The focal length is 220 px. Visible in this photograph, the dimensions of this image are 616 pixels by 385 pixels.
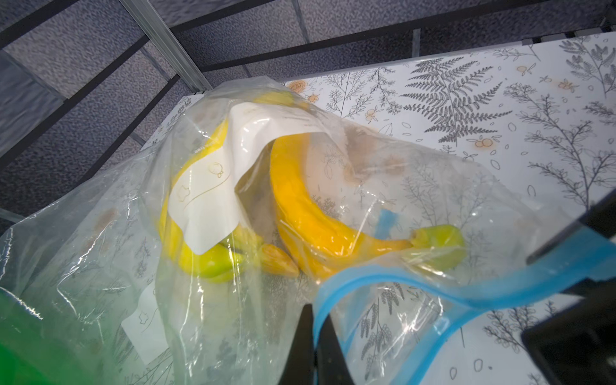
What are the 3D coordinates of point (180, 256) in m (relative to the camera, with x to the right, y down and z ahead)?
(-0.100, 0.047, 0.165)

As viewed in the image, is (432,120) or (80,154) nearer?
(432,120)

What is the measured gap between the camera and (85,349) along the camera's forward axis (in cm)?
21.8

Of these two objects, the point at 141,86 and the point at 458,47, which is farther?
the point at 141,86

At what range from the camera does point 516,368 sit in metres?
0.126

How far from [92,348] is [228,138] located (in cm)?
24.9

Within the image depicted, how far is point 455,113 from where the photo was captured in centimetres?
23.2

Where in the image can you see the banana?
[300,206]

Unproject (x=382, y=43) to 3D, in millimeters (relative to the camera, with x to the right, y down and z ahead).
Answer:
(121, -233, 366)

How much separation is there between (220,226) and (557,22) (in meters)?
0.470

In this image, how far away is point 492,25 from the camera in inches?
12.01

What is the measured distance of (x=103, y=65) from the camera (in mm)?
407

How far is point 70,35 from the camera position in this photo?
0.366 m

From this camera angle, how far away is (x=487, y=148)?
0.656 feet

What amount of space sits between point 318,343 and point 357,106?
272mm

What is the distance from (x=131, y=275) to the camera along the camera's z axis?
25.5cm

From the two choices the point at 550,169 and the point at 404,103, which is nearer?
the point at 550,169

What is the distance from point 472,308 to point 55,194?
0.585 meters
